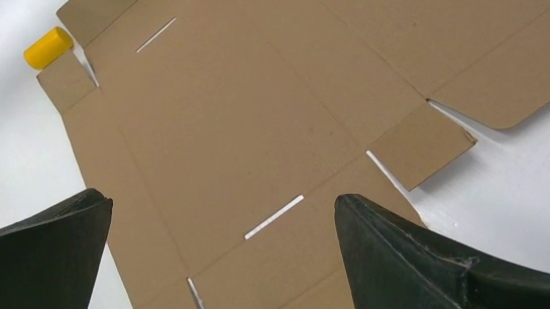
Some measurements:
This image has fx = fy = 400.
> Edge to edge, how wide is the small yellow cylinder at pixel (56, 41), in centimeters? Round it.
3 centimeters
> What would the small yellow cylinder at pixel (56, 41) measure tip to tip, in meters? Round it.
0.06 meters
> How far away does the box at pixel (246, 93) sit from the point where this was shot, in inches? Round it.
15 inches
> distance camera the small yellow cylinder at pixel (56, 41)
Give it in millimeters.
486 millimeters
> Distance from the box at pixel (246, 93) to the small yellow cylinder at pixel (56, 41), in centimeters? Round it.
27 centimeters
